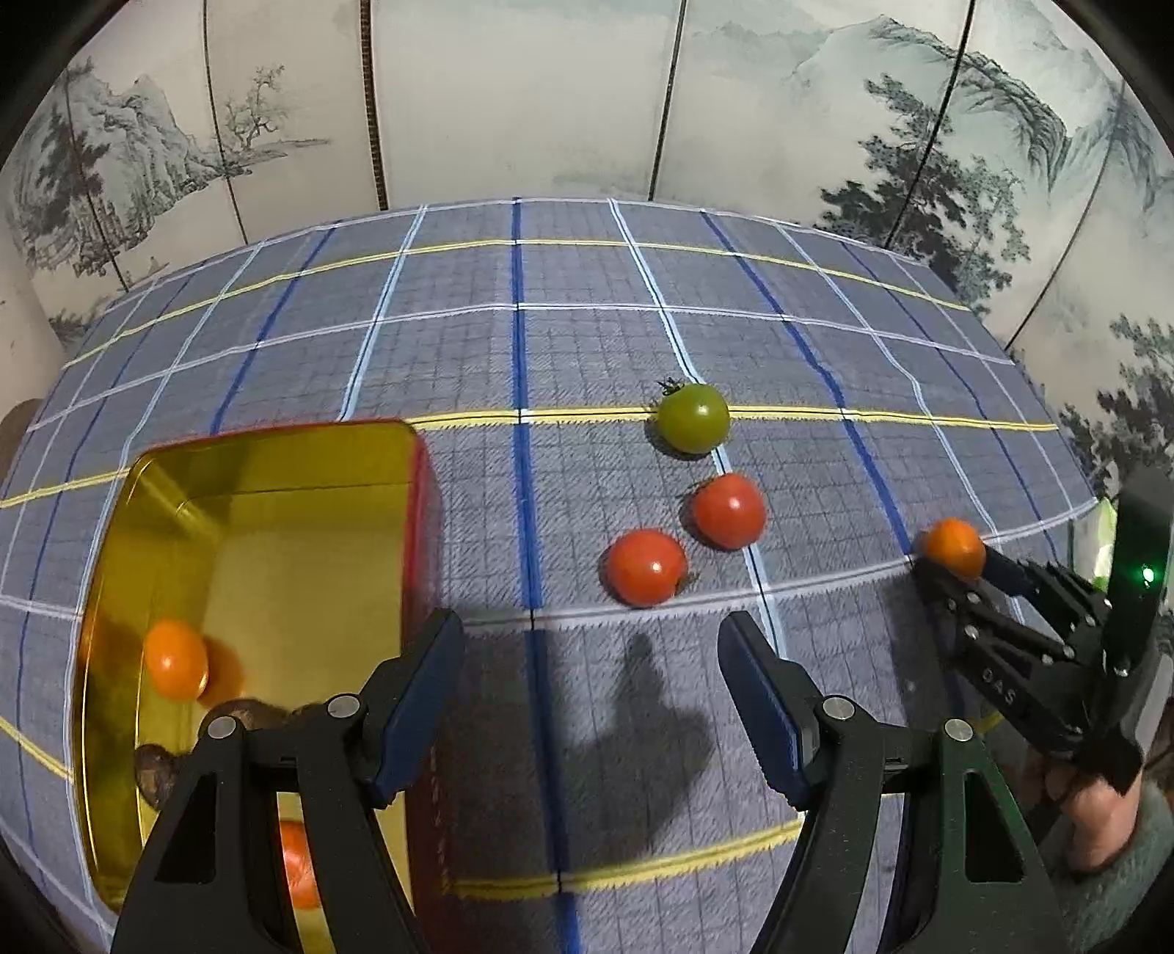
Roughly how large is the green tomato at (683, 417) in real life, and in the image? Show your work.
Real span ≈ 3.7 cm
Endpoints: (656, 417), (729, 419)
Apparent span = √((729 − 656)² + (419 − 417)²) = 73 px
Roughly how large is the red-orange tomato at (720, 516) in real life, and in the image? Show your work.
Real span ≈ 3.2 cm
Endpoints: (697, 529), (762, 496)
Apparent span = √((762 − 697)² + (529 − 496)²) = 73 px
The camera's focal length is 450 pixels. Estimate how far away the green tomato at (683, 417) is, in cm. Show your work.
Depth = focal length × real span ÷ apparent span = 450 × 3.7 ÷ 73 = 22.8 cm
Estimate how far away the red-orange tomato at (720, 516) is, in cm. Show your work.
Depth = focal length × real span ÷ apparent span = 450 × 3.2 ÷ 73 = 19.7 cm
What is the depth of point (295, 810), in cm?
12.0
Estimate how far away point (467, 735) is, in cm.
15.1
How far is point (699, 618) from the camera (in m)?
0.185
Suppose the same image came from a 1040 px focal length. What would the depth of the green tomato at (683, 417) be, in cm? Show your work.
Depth = focal length × real span ÷ apparent span = 1040 × 3.7 ÷ 73 = 52.7 cm
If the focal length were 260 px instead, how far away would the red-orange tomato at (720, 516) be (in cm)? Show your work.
Depth = focal length × real span ÷ apparent span = 260 × 3.2 ÷ 73 = 11.4 cm
